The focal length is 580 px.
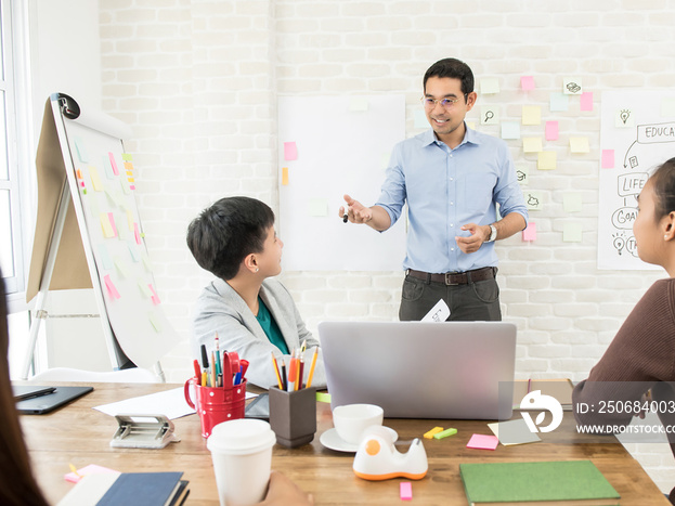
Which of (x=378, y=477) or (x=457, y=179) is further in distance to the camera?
(x=457, y=179)

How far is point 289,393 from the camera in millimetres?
1118

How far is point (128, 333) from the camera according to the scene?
2.14 m

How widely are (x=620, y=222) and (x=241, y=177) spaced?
209cm

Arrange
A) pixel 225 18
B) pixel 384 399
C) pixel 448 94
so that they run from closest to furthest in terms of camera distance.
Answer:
pixel 384 399 → pixel 448 94 → pixel 225 18

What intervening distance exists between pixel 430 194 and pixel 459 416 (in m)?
1.71

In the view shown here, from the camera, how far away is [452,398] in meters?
1.24

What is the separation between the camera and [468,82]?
270 centimetres

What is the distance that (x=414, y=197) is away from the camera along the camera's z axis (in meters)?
2.89

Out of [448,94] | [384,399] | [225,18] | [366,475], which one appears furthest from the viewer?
[225,18]

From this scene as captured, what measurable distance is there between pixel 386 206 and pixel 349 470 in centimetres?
196

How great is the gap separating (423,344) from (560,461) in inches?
12.8

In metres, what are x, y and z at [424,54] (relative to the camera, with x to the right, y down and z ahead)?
(0.48, -1.09, 3.20)

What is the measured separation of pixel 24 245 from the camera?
278 centimetres

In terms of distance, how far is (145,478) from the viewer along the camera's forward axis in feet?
3.09

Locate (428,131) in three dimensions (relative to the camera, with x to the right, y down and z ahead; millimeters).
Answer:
(450, -601, 2874)

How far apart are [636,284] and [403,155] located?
1498 millimetres

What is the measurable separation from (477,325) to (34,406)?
42.1 inches

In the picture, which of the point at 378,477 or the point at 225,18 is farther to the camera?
the point at 225,18

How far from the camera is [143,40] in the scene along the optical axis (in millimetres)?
3336

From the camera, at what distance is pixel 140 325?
89.7 inches

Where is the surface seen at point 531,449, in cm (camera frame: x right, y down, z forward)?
(38, 38, 113)

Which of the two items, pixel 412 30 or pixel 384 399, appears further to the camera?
pixel 412 30
